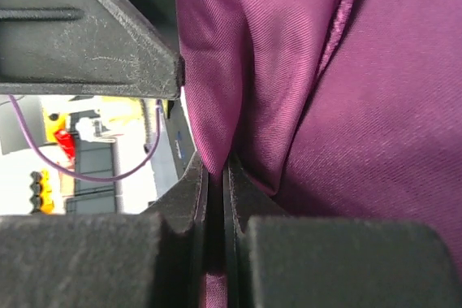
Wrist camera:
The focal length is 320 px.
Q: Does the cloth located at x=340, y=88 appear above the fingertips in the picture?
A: yes
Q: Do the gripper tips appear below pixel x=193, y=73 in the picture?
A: yes
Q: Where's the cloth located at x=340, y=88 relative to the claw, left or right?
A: right
